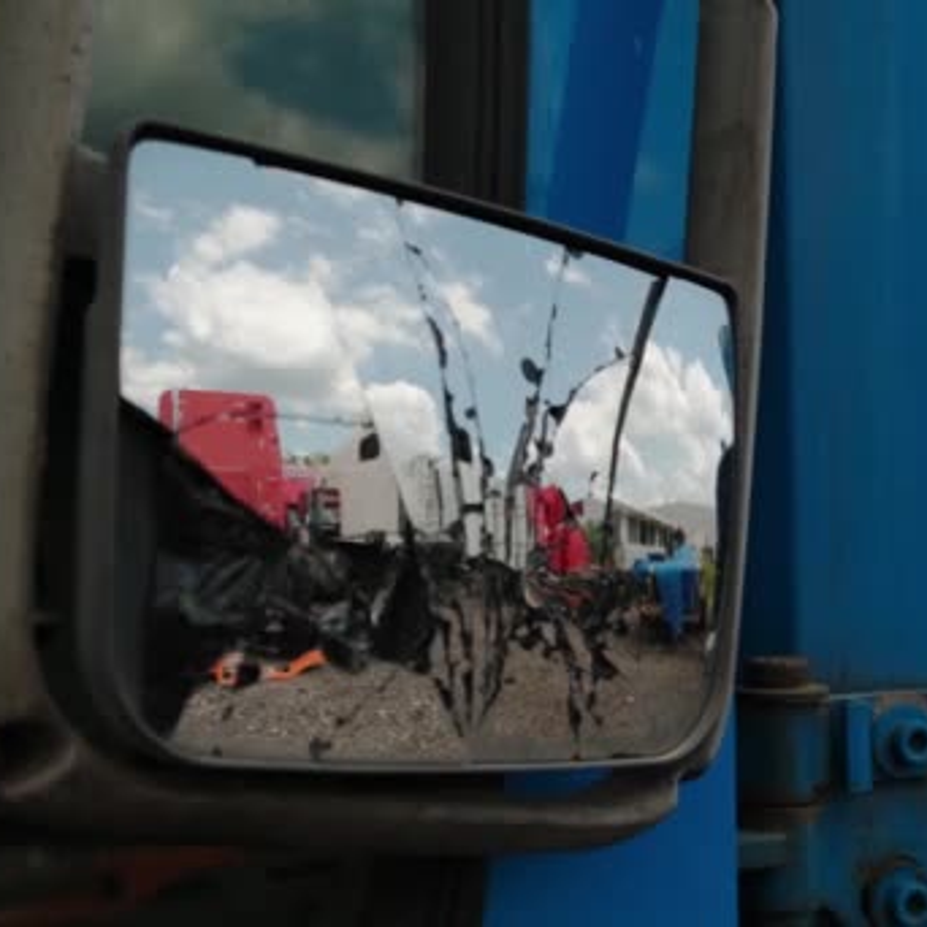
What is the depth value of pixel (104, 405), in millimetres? Around 585 mm.
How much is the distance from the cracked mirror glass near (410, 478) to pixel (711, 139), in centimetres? I get 22.6 cm.
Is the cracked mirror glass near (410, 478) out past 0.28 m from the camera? yes
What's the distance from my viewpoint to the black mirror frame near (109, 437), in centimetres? Roughly 58.2 cm from the viewpoint.
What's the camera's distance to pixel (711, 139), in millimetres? Approximately 784 mm.
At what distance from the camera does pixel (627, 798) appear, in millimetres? That's 694 mm.
